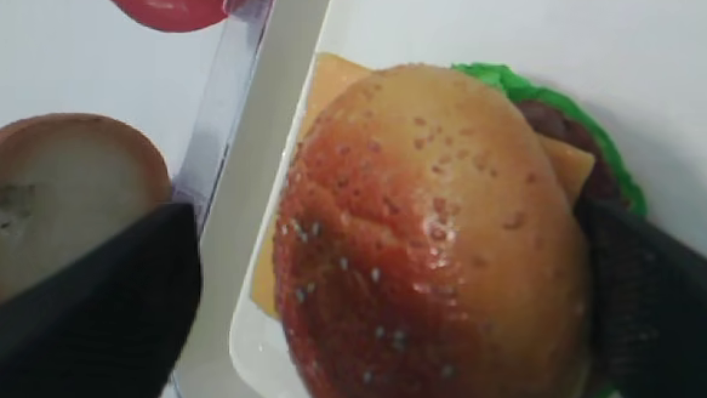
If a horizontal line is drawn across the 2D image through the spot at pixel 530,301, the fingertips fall above it.
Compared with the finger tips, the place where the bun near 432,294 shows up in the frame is lower.
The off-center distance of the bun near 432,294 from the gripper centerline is 0.7 cm right.
